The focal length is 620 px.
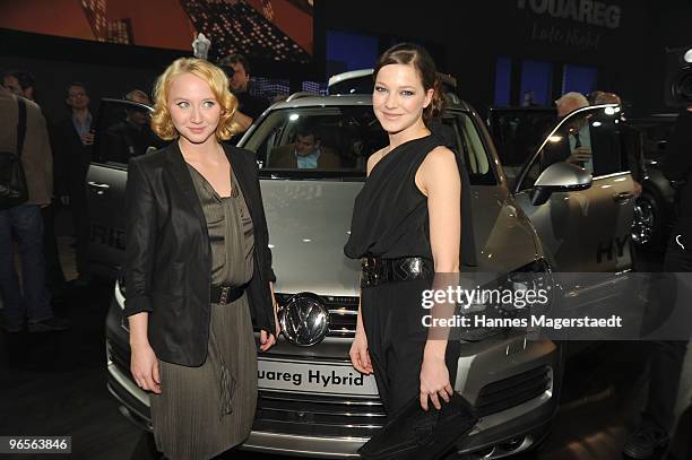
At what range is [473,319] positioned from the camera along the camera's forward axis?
2.12m

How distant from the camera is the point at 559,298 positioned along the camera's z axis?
246 cm

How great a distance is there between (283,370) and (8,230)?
8.74ft

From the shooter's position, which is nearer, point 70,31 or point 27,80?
point 27,80

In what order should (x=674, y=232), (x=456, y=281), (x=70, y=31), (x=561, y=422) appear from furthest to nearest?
(x=70, y=31) → (x=561, y=422) → (x=674, y=232) → (x=456, y=281)

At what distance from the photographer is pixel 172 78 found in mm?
1555

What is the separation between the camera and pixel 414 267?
1.55 metres

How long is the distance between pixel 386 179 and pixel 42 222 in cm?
322

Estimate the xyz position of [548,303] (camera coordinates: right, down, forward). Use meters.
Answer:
(0.76, 0.28, 2.31)

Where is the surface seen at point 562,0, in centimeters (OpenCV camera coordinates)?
(555, -588, 1583)

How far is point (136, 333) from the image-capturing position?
1537 mm

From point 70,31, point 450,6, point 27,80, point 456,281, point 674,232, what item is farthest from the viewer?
point 450,6

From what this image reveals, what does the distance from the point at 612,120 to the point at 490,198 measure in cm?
138

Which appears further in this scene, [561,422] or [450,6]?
[450,6]

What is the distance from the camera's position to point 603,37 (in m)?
17.5

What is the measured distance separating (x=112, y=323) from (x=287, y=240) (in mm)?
744

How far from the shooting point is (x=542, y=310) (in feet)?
7.47

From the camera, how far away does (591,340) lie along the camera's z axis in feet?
13.0

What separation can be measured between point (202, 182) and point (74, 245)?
549cm

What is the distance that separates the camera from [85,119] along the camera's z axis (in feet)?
19.1

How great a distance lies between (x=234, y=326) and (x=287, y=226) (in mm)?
859

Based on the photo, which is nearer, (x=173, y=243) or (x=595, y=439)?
(x=173, y=243)

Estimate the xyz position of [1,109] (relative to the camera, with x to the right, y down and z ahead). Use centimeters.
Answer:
(-205, -72, 367)
